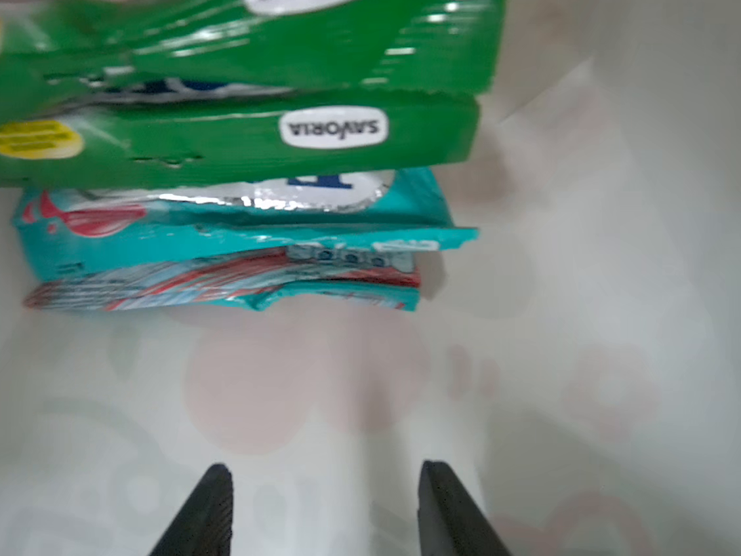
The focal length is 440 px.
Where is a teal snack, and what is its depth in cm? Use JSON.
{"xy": [376, 211], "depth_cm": 13.8}
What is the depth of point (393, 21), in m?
0.09
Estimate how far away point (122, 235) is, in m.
0.14
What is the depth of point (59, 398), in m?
0.14
